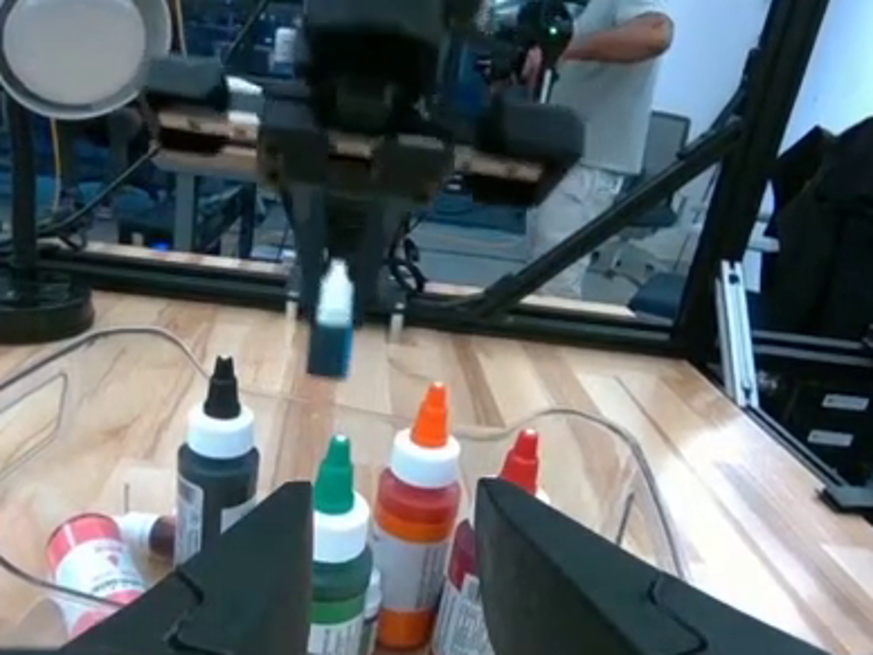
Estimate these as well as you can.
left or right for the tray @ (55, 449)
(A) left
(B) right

(A) left

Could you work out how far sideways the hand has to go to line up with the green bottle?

left by 0.8 centimeters

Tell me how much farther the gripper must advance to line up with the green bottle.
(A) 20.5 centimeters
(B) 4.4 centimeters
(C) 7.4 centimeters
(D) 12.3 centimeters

(D) 12.3 centimeters

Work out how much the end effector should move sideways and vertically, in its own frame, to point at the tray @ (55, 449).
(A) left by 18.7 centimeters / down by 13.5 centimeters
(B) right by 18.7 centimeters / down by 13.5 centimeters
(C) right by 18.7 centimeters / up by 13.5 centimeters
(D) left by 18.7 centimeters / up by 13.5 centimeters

(A) left by 18.7 centimeters / down by 13.5 centimeters

